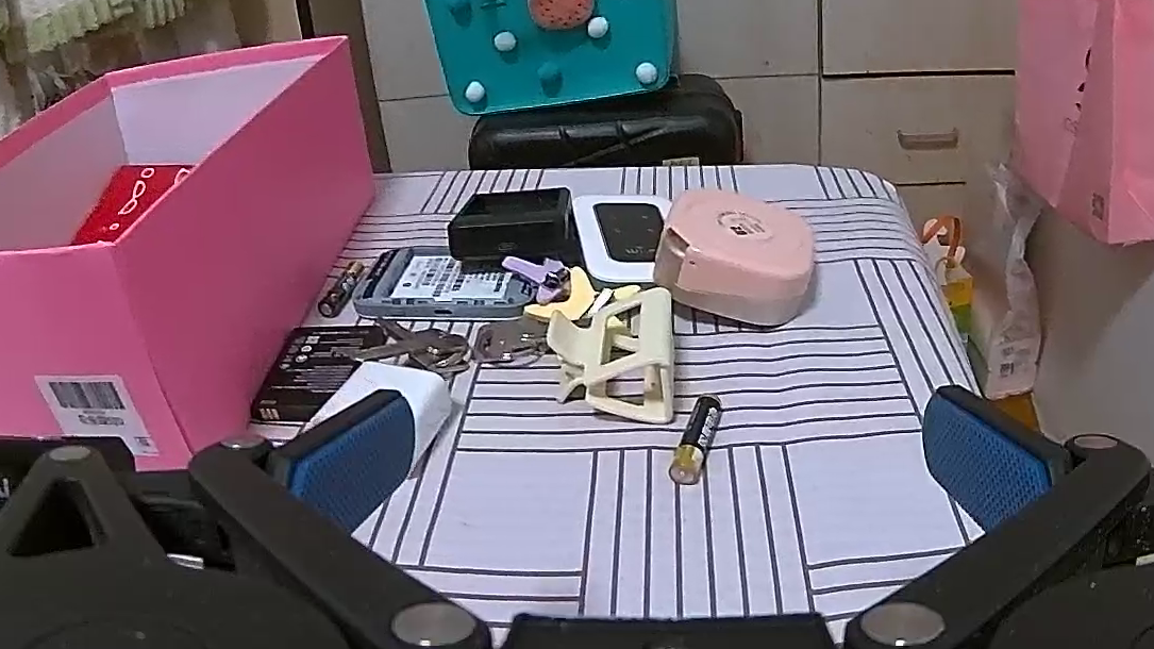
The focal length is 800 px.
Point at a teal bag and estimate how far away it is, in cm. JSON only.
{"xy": [550, 19], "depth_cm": 95.0}
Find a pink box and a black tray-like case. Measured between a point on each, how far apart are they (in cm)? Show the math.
Pink box: pixel (0, 327), depth ≈ 22.0 cm
Black tray-like case: pixel (691, 116), depth ≈ 101.1 cm
Difference in the image plane ≈ 33.2 cm
Depth difference = 101.1 - 22.0 = 79.1 cm
Straight-line distance = √(difference in the image plane² + depth difference²) = √(33.2² + 79.1²) = 85.8 cm
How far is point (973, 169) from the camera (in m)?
1.228
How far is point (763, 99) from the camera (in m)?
1.195
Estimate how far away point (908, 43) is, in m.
1.141
